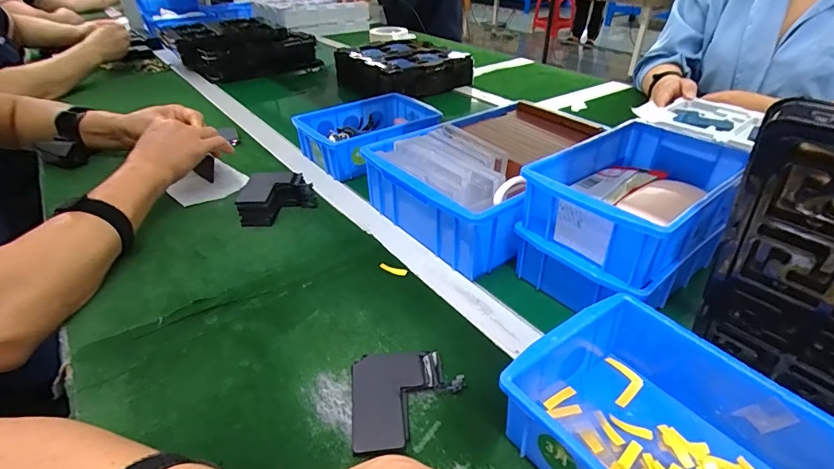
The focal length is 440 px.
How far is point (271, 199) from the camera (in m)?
0.54
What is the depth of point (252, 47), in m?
1.15
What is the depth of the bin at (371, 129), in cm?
69.7
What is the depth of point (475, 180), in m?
0.50
